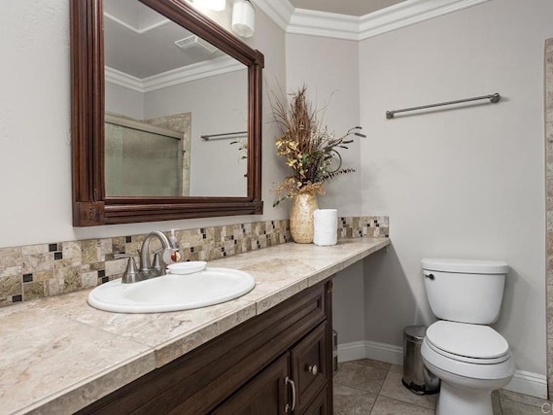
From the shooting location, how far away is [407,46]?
2.08 meters

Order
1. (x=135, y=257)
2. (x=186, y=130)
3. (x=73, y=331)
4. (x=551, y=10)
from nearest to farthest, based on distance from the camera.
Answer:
(x=73, y=331)
(x=135, y=257)
(x=186, y=130)
(x=551, y=10)

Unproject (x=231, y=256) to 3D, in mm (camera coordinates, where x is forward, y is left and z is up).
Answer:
(1522, 218, -237)

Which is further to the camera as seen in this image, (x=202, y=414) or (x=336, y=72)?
(x=336, y=72)

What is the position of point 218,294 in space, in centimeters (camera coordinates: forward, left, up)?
(80, 15, -22)

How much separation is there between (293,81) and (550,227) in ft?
5.73

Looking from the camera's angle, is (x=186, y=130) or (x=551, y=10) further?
(x=551, y=10)

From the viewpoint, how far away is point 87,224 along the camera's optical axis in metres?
0.95

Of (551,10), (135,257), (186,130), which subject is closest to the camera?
(135,257)

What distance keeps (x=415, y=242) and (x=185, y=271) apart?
1.59 meters

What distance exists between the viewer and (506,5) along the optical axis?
181 centimetres

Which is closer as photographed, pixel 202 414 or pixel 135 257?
pixel 202 414

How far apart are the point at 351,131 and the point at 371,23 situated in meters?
0.76

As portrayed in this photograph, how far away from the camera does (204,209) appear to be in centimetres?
139

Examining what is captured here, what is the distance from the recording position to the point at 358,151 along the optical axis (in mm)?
2222

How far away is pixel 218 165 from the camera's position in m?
1.51

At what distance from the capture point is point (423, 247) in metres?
2.03

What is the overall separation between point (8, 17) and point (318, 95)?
169 cm

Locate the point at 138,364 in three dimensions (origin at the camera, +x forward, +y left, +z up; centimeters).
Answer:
(50, 22, -25)

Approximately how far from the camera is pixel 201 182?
1415 millimetres

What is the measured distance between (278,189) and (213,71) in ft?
2.46

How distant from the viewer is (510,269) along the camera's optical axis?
5.89 feet

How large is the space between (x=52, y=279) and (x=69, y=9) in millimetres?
805
